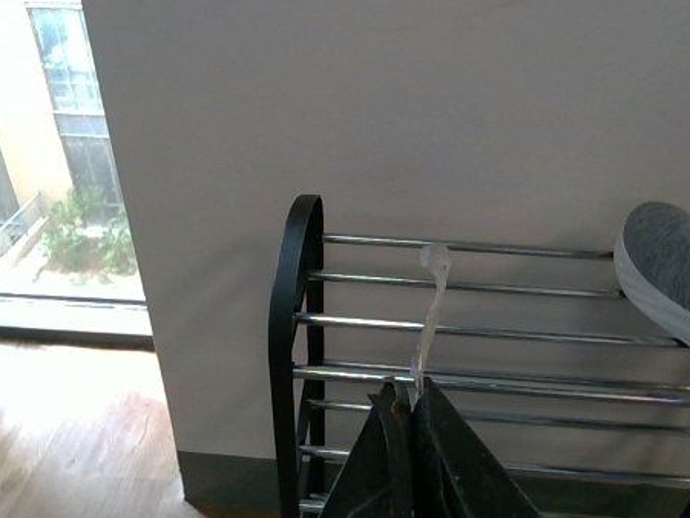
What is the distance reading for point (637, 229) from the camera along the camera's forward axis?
18.60 inches

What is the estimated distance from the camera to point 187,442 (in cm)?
75.6

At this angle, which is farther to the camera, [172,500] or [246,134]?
[172,500]

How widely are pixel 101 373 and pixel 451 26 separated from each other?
94.1 centimetres

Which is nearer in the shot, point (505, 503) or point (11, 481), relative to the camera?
point (505, 503)

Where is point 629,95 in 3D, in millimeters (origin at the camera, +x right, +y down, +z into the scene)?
(217, -124, 463)

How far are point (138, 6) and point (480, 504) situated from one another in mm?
491

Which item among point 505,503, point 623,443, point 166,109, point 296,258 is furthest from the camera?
point 623,443

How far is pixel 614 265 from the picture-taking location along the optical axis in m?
0.531

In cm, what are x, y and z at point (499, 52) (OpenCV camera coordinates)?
(11.6, -15.5, 45.8)

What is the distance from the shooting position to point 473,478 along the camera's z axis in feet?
0.235

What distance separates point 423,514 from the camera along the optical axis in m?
0.078

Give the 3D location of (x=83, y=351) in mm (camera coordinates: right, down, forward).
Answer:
(-510, 181, 1190)

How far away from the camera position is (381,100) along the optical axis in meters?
0.490

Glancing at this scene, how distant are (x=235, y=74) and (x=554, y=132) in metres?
0.259

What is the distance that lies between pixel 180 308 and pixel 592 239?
405 mm

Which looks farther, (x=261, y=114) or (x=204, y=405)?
(x=204, y=405)

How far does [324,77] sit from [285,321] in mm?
212

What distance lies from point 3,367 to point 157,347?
66.0 centimetres

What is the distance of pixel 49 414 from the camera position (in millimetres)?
1038

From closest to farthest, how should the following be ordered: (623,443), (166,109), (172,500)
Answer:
(166,109) < (623,443) < (172,500)

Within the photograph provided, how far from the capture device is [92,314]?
1.265 metres

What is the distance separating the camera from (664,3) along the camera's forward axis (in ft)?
1.405
